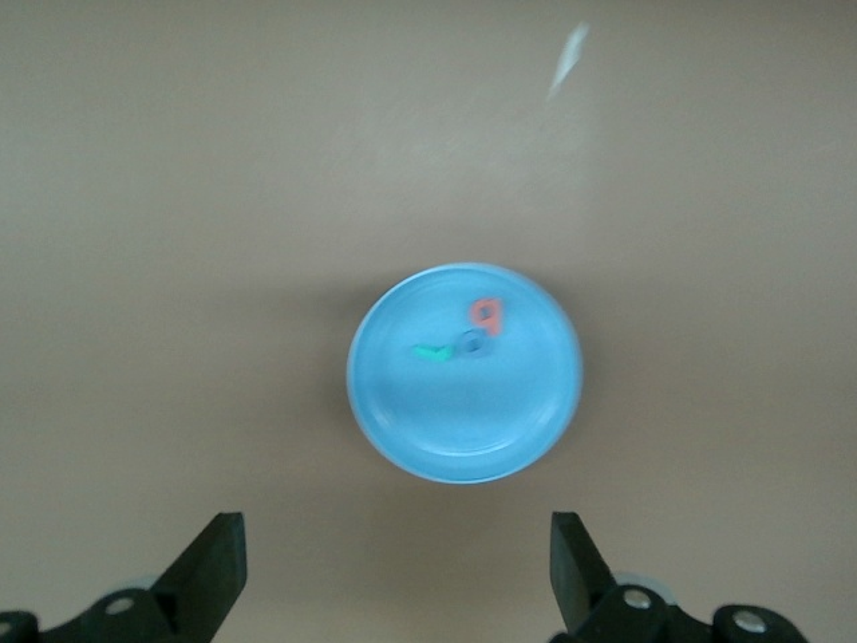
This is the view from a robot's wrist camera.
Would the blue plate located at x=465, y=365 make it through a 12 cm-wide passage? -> No.
